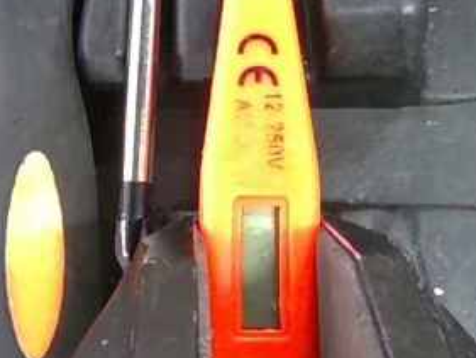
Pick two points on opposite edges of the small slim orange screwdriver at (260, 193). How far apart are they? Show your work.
Actual size ≈ 1.7 cm
Edge pixels: (198, 194), (319, 193)
Size in pixels = √((319 - 198)² + (194 - 193)²) = 121 px
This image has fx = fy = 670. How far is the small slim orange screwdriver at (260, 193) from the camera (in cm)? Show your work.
Distance from the camera = focal length · actual size / size in pixels = 670 · 1.7 / 121 = 9.4 cm
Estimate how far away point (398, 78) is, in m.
0.105
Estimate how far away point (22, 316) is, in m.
0.100
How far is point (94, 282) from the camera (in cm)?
10.3
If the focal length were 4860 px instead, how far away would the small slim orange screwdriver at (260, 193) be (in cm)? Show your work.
Distance from the camera = focal length · actual size / size in pixels = 4860 · 1.7 / 121 = 68.3 cm
